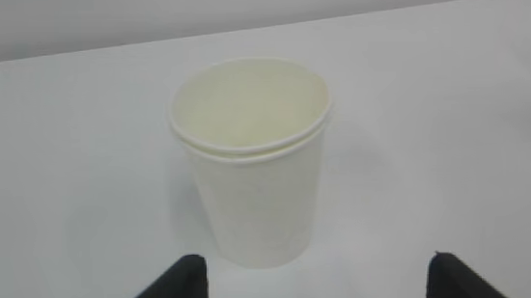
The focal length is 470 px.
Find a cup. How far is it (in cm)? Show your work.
Pixel: (249, 118)
Edge pixels: (230, 61), (304, 248)
Apparent size = sqrt((304 - 230)^2 + (248 - 61)^2) = 201 px
Actual size ≈ 10.1 cm
Distance = focal length * actual size / apparent size = 470 * 10.1 / 201 = 23.6 cm
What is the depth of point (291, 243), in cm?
23.4
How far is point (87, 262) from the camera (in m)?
0.246
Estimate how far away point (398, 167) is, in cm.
30.0
